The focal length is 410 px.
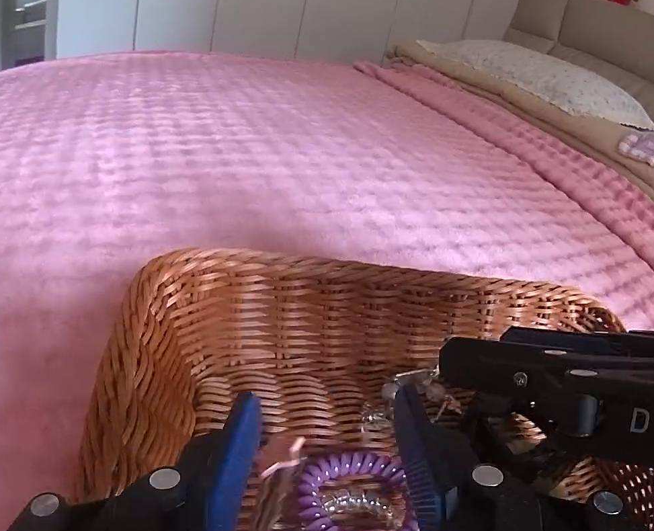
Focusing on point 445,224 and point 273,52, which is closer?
point 445,224

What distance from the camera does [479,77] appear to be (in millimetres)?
1057

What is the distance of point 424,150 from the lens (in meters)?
0.598

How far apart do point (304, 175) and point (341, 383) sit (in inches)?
10.66

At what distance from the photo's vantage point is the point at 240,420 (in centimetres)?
9.4

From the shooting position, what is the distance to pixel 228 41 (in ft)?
5.396

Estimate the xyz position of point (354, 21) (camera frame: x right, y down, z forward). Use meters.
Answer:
(0.132, -1.216, 1.794)

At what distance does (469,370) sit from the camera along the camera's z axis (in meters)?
0.137

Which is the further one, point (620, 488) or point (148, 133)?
point (148, 133)

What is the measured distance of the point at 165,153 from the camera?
1.355 ft

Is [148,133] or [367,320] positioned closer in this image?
[367,320]

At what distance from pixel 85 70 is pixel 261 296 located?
0.864 metres

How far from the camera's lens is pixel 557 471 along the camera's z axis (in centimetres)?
13.8

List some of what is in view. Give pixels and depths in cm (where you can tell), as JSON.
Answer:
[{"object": "wicker basket", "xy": [143, 363], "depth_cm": 14.1}, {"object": "purple coil hair tie", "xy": [351, 508]}, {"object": "pink bed", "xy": [130, 175], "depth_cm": 36.0}]

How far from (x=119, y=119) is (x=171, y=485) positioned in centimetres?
54.3

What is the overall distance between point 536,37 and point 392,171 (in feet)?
4.810

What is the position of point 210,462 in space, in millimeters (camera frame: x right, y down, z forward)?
(-24, 40, 76)

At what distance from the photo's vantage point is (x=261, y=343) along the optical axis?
0.207 m
